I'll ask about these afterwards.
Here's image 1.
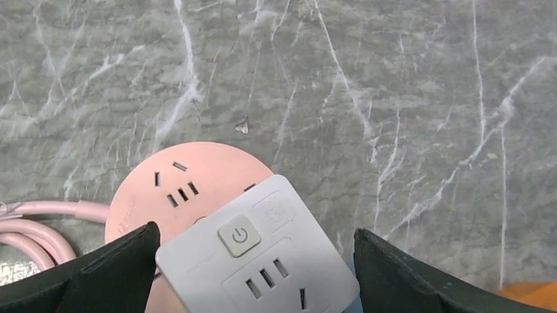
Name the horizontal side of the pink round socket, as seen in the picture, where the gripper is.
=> right
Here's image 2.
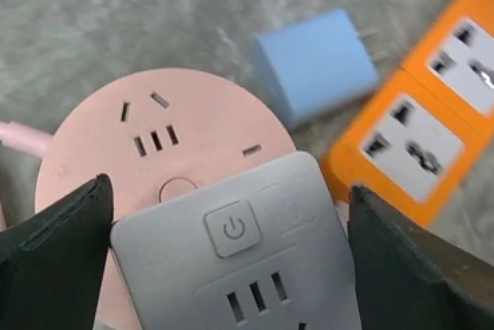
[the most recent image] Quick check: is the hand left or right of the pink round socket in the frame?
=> right
